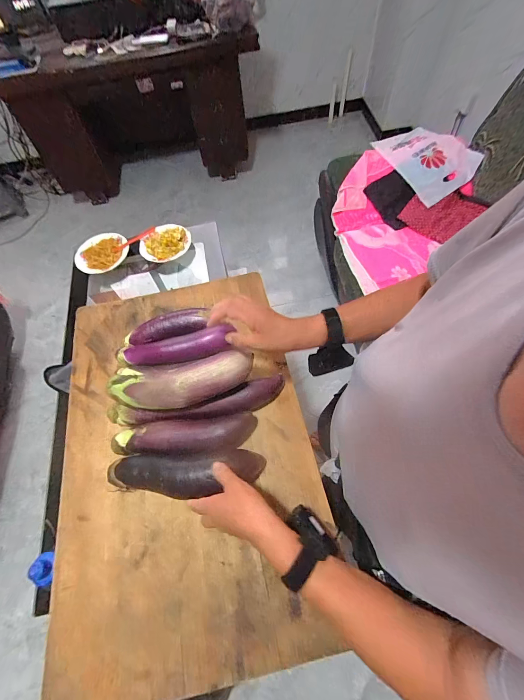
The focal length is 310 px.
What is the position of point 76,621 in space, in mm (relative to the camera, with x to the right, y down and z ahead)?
(-262, 383, 438)

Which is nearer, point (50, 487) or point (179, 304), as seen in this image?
point (179, 304)

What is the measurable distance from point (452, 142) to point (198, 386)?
4.980ft

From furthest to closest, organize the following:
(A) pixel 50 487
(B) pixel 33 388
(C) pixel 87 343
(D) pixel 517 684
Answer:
(B) pixel 33 388
(A) pixel 50 487
(C) pixel 87 343
(D) pixel 517 684

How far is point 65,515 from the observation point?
0.500 meters

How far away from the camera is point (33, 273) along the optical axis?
5.952 ft

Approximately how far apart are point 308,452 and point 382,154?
1.334 meters

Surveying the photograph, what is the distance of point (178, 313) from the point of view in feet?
2.014

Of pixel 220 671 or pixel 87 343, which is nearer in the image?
pixel 220 671

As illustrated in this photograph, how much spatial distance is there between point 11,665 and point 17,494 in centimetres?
53.6

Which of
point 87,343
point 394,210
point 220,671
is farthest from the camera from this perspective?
point 394,210

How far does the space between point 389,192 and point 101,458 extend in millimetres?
1339

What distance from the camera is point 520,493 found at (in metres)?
0.174

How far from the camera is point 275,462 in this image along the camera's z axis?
20.60 inches

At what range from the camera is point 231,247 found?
2055 millimetres

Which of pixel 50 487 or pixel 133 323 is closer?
pixel 133 323

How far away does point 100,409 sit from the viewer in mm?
576

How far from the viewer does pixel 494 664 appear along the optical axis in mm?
225

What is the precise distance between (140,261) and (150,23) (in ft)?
4.022

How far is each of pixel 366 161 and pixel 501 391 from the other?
1379mm

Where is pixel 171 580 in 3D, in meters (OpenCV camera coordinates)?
(-0.135, 0.344, 0.463)

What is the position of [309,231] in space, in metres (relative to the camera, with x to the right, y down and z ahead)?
(0.317, -0.787, 2.067)

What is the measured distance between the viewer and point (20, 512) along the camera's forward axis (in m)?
1.234
